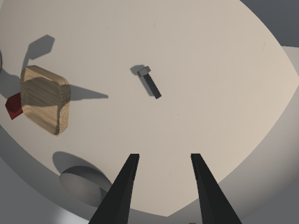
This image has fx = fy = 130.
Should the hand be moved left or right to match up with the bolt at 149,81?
Left

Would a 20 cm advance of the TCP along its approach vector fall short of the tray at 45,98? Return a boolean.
False

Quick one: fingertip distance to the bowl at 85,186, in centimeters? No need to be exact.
40 cm

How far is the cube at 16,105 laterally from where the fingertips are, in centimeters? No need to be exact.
40 cm left

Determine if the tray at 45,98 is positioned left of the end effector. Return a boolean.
True

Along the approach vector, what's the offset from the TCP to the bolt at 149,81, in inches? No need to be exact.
4 in

